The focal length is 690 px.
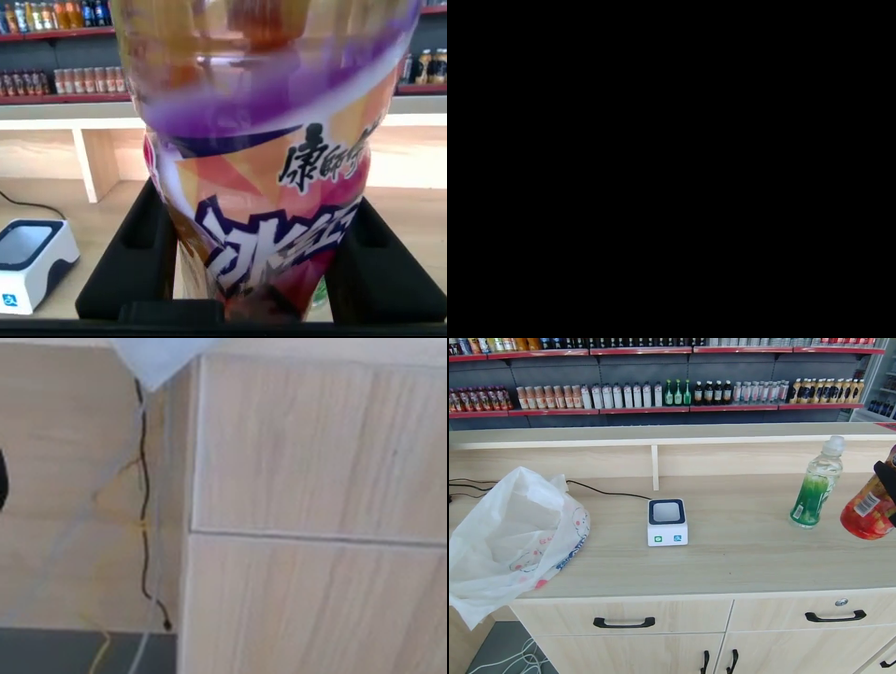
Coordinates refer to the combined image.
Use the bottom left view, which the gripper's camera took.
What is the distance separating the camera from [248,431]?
36.9cm

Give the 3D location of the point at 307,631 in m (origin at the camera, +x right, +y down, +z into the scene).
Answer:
(0.060, 0.090, 0.497)

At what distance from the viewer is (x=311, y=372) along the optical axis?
344 millimetres

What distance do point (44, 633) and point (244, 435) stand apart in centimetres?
95.6

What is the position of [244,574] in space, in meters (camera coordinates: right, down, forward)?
(0.014, 0.045, 0.453)

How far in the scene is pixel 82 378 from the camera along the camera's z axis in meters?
0.88

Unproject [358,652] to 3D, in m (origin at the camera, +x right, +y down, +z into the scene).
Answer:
(0.100, 0.109, 0.517)

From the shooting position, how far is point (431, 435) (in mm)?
372

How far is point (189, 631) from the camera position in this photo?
0.50 metres

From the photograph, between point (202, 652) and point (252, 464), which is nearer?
point (252, 464)

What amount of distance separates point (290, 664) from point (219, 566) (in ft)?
0.42

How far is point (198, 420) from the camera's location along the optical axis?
36.6 cm

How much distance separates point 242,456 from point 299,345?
0.08 meters

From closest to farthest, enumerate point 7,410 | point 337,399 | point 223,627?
point 337,399 → point 223,627 → point 7,410

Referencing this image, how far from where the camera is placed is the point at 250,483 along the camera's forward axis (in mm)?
396

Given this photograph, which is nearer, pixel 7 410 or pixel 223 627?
pixel 223 627

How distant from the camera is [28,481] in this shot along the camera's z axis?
1010 millimetres

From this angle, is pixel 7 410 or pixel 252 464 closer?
pixel 252 464

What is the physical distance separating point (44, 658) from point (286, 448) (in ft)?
3.08

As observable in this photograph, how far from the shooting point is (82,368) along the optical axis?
0.87m

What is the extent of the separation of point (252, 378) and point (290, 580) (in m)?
0.16

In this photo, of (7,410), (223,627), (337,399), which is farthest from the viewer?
(7,410)

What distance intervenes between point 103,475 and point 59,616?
1.153ft
